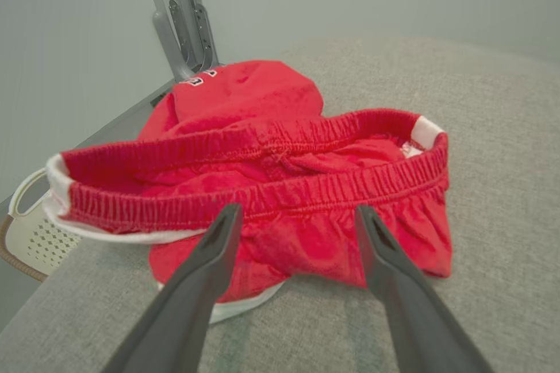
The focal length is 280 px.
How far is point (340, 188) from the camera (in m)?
0.129
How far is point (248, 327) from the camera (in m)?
0.127
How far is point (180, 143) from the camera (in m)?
0.146
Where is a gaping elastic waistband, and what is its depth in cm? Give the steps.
Pixel: (266, 195)
Endpoints: (55, 198), (447, 143)
Size in the image = sqrt((447 - 55)^2 + (198 - 143)^2) = 396 px
True size: about 18.5 cm
Depth = focal length * true size / size in the image = 280 * 18.5 / 396 = 13.1 cm
